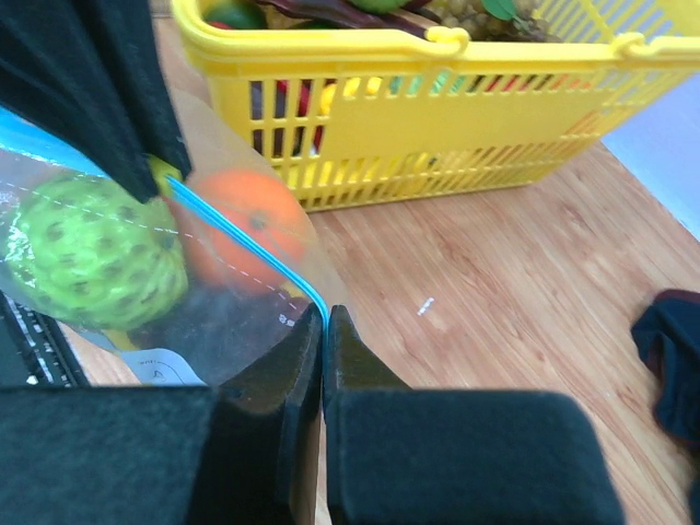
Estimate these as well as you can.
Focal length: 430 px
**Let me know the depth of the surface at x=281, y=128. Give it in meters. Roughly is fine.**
Depth: 0.30 m.

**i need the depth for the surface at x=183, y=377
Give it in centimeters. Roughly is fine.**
It's about 22 cm away.

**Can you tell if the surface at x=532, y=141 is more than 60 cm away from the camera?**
no

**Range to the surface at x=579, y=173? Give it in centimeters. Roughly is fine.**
Roughly 59 cm from the viewpoint.

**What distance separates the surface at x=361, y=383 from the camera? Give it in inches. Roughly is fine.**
I'd say 3 in.

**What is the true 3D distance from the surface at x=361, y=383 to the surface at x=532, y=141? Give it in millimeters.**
Close to 402 mm.

